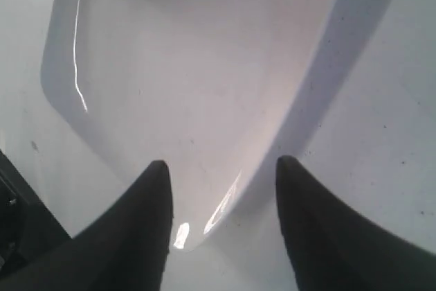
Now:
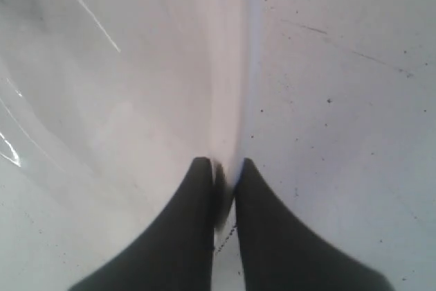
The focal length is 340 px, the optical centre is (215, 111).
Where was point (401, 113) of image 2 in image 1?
[385, 4]
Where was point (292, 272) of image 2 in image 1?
on the gripper
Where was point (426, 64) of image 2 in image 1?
out of view
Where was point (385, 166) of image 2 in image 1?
[368, 55]
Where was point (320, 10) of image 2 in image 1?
out of view
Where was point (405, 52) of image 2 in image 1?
out of view
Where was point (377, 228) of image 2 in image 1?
[358, 112]
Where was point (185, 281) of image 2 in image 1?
on the gripper
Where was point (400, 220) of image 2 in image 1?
[378, 103]
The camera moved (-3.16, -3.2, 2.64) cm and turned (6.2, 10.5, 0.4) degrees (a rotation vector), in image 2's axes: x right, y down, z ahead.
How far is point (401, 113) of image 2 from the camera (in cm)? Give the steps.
Same point in image 1: (385, 4)
Lens distortion: small
With the camera's turn undone = (385, 4) rotated by (-6.2, -10.5, -0.4) degrees = (309, 48)
Shift in x = 309 − 401 = -92 px
Pixels from centre = 309 − 215 = 94 px
Depth = (focal length × move right − pixels from centre × move ahead) / shift = (340 × (-3.16) − 94 × 2.64) / (-92) = (-1074.4 − 248.16) / (-92) = -1322.56 / (-92) = 14.4 cm
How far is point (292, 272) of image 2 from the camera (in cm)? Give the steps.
Same point in image 1: it moves with the camera, so can't triangulate
Depth ≈ 6.2 cm
